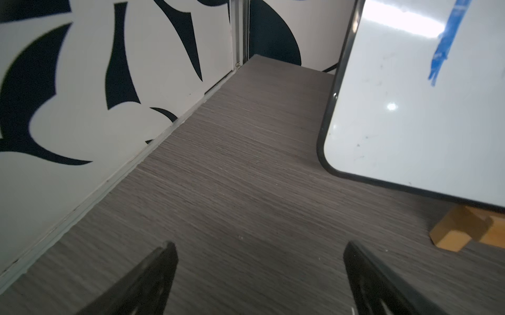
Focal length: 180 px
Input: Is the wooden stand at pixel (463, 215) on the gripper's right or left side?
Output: Right, judging by the image.
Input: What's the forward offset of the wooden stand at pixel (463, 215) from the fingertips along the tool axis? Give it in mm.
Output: 45 mm ahead.
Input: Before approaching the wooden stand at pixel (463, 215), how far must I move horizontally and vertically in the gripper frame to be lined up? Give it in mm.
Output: Shift 172 mm right and 21 mm down.
